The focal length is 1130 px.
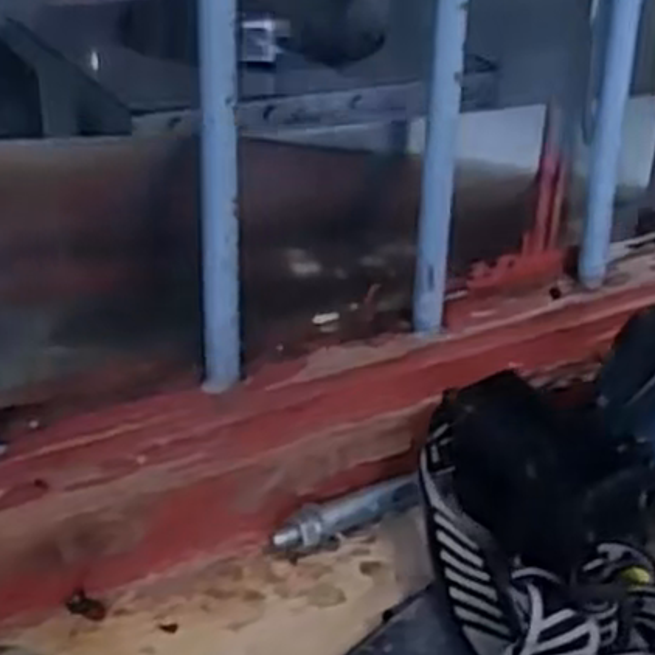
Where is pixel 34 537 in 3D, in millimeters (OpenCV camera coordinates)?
(-105, 76, 412)

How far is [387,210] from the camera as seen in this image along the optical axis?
0.562m

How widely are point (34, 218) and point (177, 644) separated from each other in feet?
0.774

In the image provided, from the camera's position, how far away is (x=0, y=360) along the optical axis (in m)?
0.556

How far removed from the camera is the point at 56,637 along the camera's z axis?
41.6 cm

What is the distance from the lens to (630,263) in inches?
23.54

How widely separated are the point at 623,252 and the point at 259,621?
32.0 cm

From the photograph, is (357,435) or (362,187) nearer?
(357,435)

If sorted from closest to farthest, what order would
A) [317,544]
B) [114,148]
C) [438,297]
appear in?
[317,544] → [438,297] → [114,148]

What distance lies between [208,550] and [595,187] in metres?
0.252

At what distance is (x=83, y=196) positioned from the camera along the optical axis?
0.562 meters

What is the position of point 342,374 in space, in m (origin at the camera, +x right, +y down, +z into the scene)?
(0.007, 0.021, 0.491)

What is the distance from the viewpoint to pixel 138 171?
569 mm

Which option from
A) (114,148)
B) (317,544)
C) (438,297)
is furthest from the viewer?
(114,148)

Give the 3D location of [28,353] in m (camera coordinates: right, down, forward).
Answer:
(-0.145, 0.013, 0.561)

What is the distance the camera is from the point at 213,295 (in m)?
0.457

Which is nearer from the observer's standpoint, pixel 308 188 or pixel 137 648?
pixel 137 648

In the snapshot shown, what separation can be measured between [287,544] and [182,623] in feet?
0.170

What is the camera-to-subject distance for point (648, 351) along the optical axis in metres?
0.438

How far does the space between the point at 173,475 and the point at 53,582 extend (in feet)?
0.192

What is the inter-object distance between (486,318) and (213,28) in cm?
19.7

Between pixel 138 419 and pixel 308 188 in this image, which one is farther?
pixel 308 188

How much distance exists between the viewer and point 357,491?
0.480 meters
